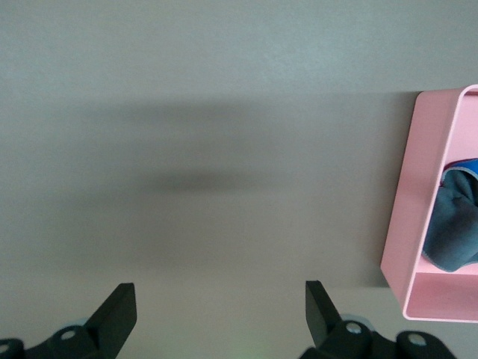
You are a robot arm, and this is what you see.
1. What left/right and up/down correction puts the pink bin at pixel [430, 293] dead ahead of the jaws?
0.318 metres right and 0.154 metres down
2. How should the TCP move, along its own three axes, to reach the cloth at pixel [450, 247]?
0.339 metres right, 0.075 metres down and 0.270 metres forward
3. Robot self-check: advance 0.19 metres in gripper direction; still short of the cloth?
Yes
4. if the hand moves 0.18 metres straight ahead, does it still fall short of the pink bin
Yes
